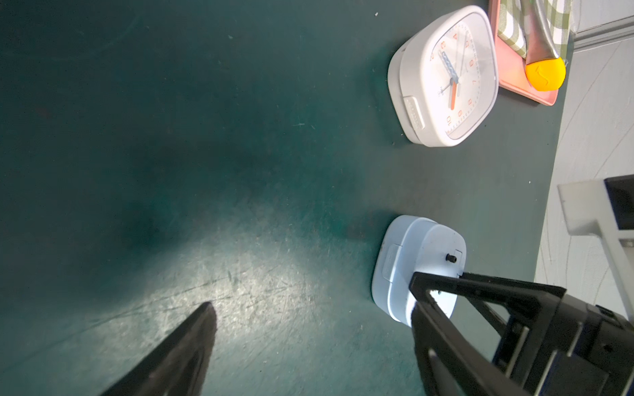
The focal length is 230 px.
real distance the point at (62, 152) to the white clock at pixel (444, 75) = 23 centimeters.
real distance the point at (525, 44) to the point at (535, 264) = 48 centimeters.
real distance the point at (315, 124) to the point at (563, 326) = 17 centimeters.
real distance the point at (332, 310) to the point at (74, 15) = 21 centimeters.
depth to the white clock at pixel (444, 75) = 17 centimeters.
